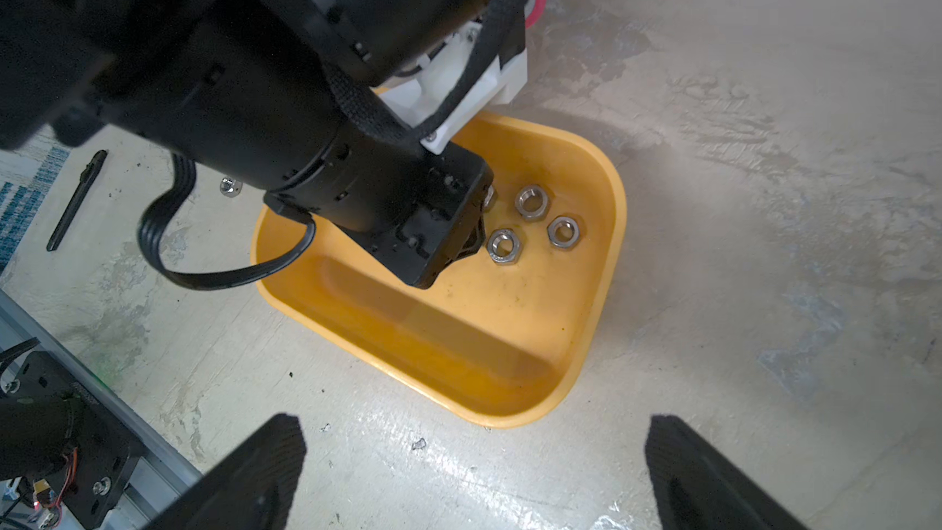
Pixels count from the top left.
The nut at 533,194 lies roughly 0.21 metres from the fingertips.
